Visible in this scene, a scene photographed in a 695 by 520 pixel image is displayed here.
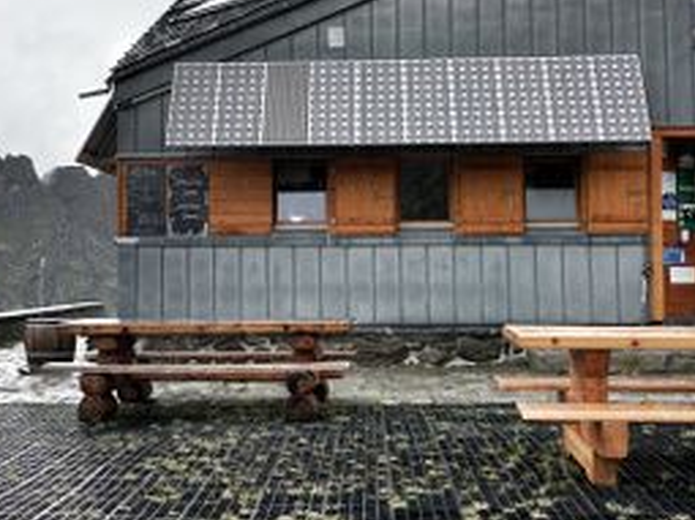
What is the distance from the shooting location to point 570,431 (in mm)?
6252

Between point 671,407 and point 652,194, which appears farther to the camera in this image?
point 652,194

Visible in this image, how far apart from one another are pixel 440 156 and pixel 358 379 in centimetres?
290

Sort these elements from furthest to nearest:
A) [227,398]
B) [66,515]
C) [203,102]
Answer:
[203,102] → [227,398] → [66,515]

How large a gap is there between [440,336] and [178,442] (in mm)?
4792

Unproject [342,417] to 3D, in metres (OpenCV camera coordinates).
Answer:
(-0.06, 1.29, 7.74)

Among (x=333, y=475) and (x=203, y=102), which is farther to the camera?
(x=203, y=102)

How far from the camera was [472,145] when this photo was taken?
10536 mm

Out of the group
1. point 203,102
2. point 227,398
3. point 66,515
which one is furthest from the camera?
point 203,102

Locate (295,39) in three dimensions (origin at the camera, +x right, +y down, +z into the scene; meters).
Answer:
(-0.65, -2.74, 11.25)

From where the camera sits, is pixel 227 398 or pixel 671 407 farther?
pixel 227 398

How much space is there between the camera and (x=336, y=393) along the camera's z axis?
29.7 feet

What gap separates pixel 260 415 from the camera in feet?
25.9

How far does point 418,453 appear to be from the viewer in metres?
6.42

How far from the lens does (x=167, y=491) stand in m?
5.38

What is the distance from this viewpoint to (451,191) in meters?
11.0

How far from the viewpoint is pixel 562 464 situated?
614cm

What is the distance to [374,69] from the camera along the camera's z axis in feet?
35.8

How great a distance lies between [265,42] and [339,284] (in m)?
3.14

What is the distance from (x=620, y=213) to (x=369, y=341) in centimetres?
327

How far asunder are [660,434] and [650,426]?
299 millimetres

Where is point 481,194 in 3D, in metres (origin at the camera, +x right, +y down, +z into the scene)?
(1.54, -0.79, 10.93)

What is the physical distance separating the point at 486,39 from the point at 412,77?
113 cm
